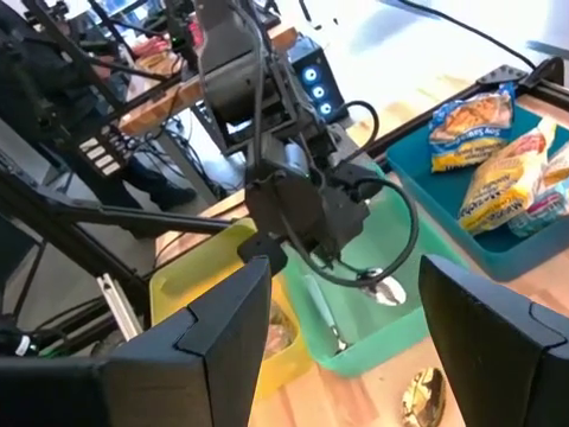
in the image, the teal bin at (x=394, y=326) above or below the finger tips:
Below
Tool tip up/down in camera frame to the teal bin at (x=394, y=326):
Down
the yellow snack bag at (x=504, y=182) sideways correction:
Right: 19.3 cm
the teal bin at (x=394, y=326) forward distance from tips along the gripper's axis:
22.5 cm
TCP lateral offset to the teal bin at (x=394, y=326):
Right: 6.7 cm
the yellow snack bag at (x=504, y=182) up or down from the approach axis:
Down
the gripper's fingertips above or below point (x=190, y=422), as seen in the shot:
Above
